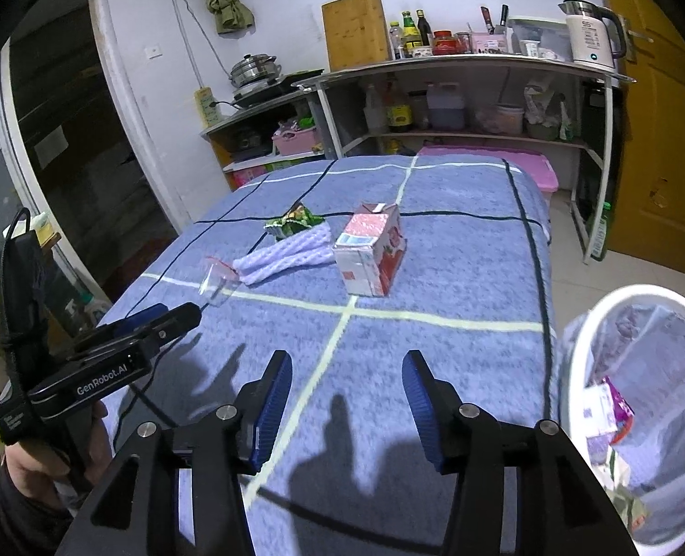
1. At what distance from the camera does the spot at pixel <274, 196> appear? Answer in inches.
19.4 in.
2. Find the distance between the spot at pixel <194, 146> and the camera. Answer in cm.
118.5 cm.
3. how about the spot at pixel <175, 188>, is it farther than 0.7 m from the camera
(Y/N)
Y.
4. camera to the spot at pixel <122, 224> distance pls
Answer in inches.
90.4 in.
